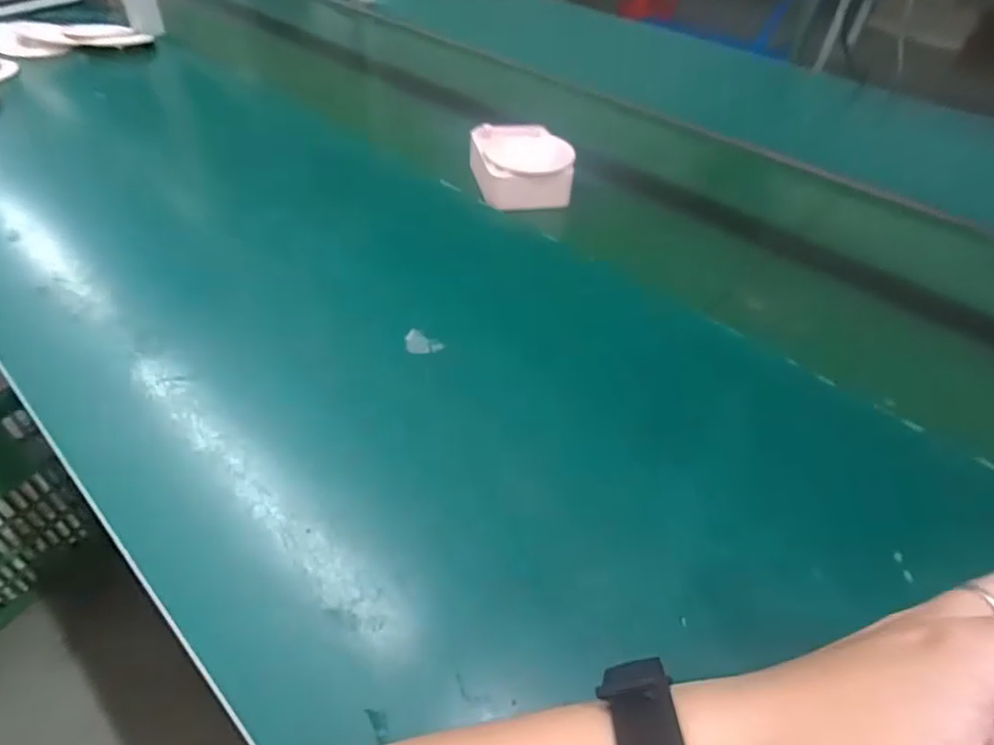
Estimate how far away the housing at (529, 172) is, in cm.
66.2
